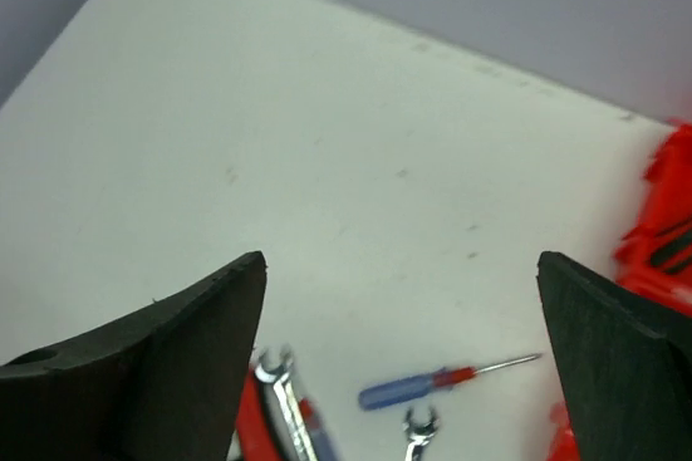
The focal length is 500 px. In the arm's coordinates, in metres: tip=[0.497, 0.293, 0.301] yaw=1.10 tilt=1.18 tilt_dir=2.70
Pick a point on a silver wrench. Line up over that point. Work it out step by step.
Silver wrench: pixel (420, 433)
Going straight down, the gripper lands at: (426, 325)
Gap right in the image ≈ -0.008 m
Gap up in the image ≈ -0.088 m
Image right, in the arm's axes = (cos(yaw), sin(yaw)) = (cos(1.10), sin(1.10)) = (0.454, 0.891)
Image up, in the arm's axes = (-sin(yaw), cos(yaw)) = (-0.891, 0.454)
Move = gap right · image right + gap up · image up = -0.008 · (0.454, 0.891) + (-0.088) · (-0.891, 0.454) = (0.075, -0.047) m
Goal = tip + move = (0.497, 0.293) + (0.075, -0.047) = (0.572, 0.246) m
Length of the move = √(0.075² + (-0.047)²) = 0.089 m
Already lined up (within 0.02 m)? 0.089 ≥ 0.02, so no
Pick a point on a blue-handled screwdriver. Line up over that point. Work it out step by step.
Blue-handled screwdriver: pixel (387, 395)
Going straight down, the gripper lands at: (426, 325)
Gap right in the image ≈ -0.035 m
Gap up in the image ≈ -0.057 m
Image right, in the arm's axes = (cos(yaw), sin(yaw)) = (cos(1.10), sin(1.10)) = (0.454, 0.891)
Image up, in the arm's axes = (-sin(yaw), cos(yaw)) = (-0.891, 0.454)
Move = gap right · image right + gap up · image up = -0.035 · (0.454, 0.891) + (-0.057) · (-0.891, 0.454) = (0.035, -0.057) m
Goal = tip + move = (0.497, 0.293) + (0.035, -0.057) = (0.532, 0.236) m
Length of the move = √(0.035² + (-0.057)²) = 0.067 m
Already lined up (within 0.02 m)? 0.067 ≥ 0.02, so no
